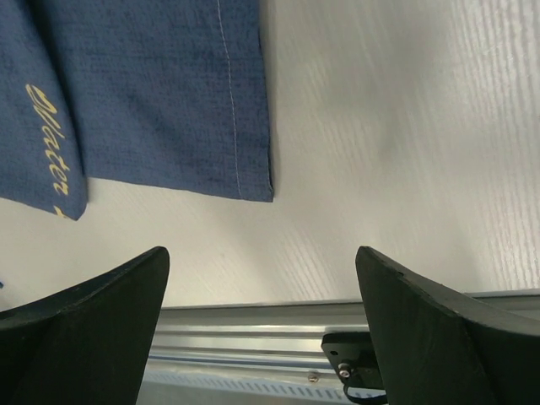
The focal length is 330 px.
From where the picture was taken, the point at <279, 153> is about 18.5 cm away.
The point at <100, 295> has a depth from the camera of 8.9 cm.
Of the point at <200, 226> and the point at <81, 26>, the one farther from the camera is the point at <200, 226>.
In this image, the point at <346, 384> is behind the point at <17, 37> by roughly 12.1 cm.
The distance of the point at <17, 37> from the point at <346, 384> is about 36.3 cm.
